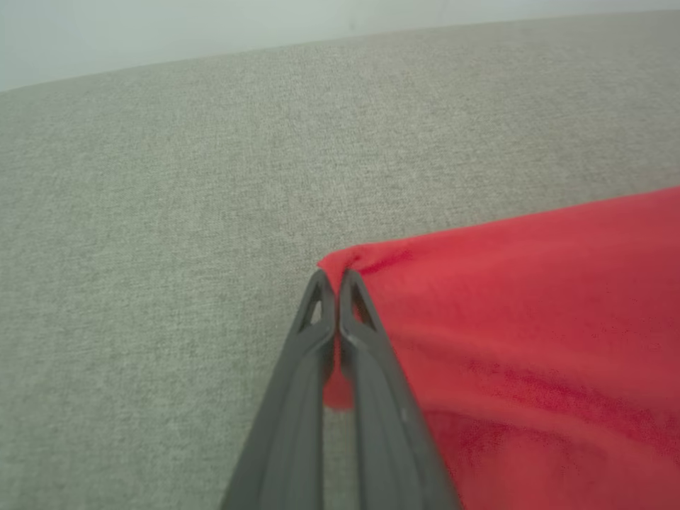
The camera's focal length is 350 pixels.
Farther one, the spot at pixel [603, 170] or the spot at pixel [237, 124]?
The spot at pixel [237, 124], it's more distant.
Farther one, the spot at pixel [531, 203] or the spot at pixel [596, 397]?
The spot at pixel [531, 203], it's more distant.
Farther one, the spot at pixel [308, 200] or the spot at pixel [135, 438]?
The spot at pixel [308, 200], it's more distant.
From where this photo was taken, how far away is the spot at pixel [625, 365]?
I'd say 109 mm.
